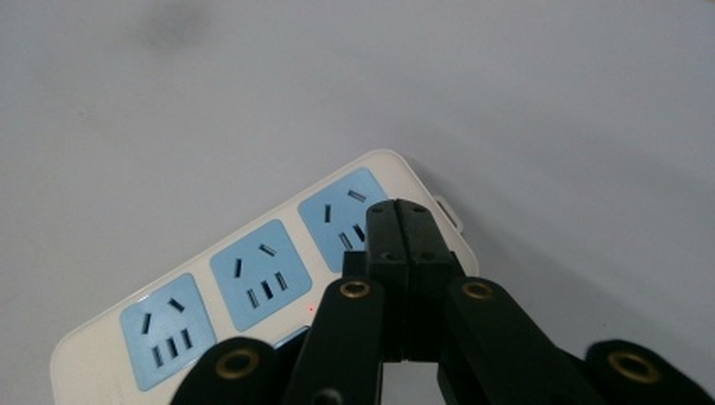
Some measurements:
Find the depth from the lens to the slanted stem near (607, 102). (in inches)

I can't see the slanted stem here.

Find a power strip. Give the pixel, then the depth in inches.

(253, 279), 5.6 inches

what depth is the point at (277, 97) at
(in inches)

Seen from the camera, the point at (277, 97) lies at a depth of 8.3 inches.

